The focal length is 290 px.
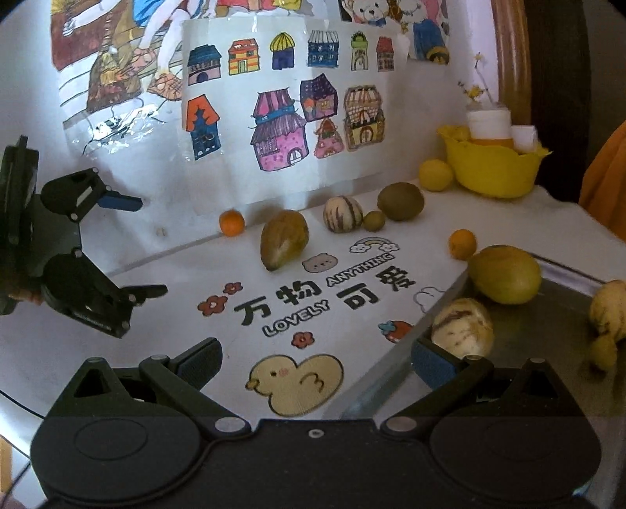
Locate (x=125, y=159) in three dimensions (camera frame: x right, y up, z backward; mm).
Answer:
(-239, 138, -293)

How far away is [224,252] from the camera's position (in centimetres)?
36.9

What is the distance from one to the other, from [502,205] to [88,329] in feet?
2.062

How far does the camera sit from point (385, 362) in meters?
0.200

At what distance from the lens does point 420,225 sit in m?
0.382

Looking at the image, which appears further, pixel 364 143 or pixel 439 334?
pixel 364 143

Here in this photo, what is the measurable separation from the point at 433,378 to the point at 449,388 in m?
0.037

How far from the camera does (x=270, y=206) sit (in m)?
0.419

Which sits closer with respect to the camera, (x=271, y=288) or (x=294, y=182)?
(x=271, y=288)

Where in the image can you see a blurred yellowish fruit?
(608, 309)

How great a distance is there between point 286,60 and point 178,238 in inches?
11.33

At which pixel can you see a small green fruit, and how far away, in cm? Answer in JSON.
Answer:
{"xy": [374, 220], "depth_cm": 37.0}

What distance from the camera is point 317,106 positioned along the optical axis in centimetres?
36.8

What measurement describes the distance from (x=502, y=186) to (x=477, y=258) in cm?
25.2

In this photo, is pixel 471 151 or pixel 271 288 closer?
pixel 271 288

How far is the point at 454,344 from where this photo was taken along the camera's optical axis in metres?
0.178

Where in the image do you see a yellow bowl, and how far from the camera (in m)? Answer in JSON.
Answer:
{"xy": [493, 168], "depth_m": 0.386}

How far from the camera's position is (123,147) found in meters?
0.283

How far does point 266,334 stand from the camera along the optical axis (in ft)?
0.820

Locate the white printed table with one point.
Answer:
(166, 278)

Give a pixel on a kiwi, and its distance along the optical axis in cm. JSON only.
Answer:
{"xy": [401, 202], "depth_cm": 37.5}

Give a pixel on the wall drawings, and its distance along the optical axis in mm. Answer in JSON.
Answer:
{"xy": [282, 117], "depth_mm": 358}

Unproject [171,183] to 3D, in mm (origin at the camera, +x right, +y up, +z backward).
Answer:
(-189, 113, -338)
